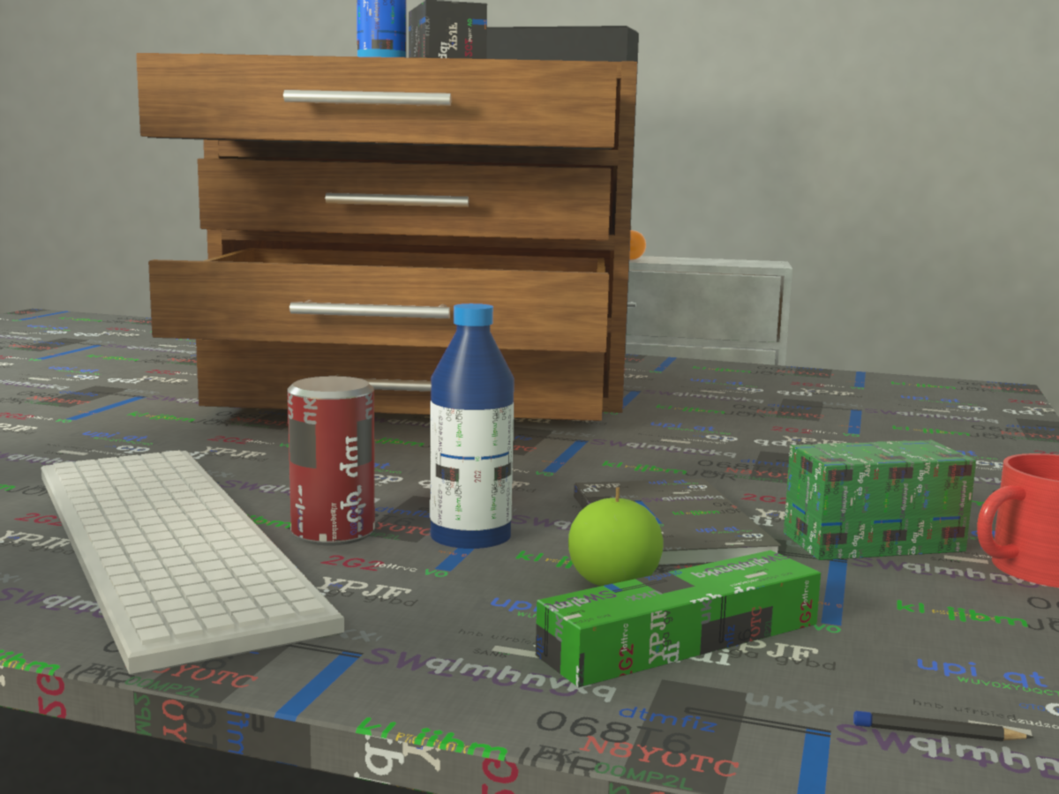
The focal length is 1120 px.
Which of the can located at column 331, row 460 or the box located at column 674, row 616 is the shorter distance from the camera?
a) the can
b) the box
b
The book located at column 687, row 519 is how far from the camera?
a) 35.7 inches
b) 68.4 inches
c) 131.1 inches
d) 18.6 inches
a
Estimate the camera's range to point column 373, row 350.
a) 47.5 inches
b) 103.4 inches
a
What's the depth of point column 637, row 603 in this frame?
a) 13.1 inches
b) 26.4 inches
b
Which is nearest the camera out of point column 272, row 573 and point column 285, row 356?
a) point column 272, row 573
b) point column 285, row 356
a
